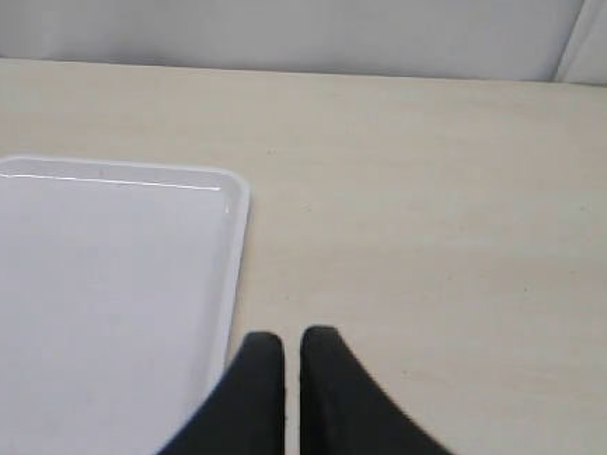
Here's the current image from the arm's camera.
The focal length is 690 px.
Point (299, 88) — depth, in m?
0.646 metres, roughly.
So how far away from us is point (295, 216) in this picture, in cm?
It's 47.5 centimetres away.
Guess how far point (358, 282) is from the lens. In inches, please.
It's 16.6 inches away.
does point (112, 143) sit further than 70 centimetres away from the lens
no
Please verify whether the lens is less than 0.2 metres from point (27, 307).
no
